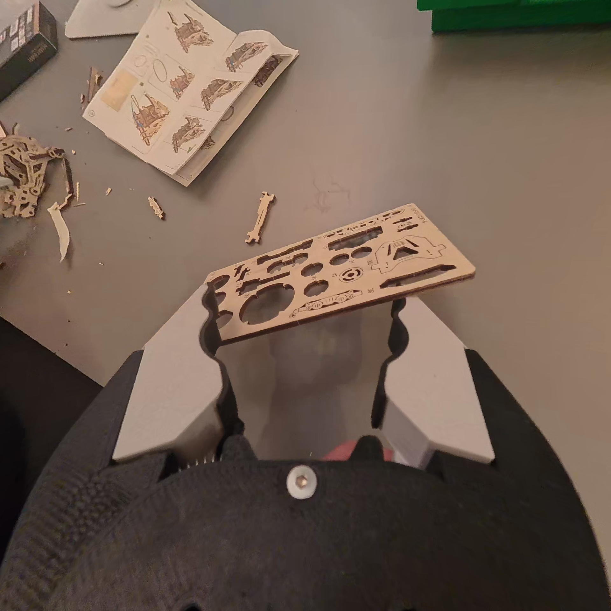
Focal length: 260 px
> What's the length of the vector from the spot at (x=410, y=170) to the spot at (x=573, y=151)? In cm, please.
9.1 centimeters
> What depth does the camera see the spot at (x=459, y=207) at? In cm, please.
16.9 centimeters
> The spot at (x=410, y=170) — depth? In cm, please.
18.4 centimeters
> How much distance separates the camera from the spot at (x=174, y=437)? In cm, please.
6.0 centimeters
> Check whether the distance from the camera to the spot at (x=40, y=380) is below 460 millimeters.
Yes
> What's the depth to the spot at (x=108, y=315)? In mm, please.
245 millimeters
